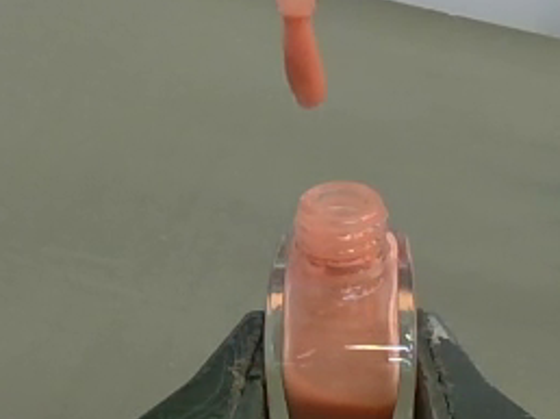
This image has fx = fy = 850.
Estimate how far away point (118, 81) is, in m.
0.658
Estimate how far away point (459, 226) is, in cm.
58.0
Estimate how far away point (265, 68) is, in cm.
69.1
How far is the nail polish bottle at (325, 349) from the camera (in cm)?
11.3
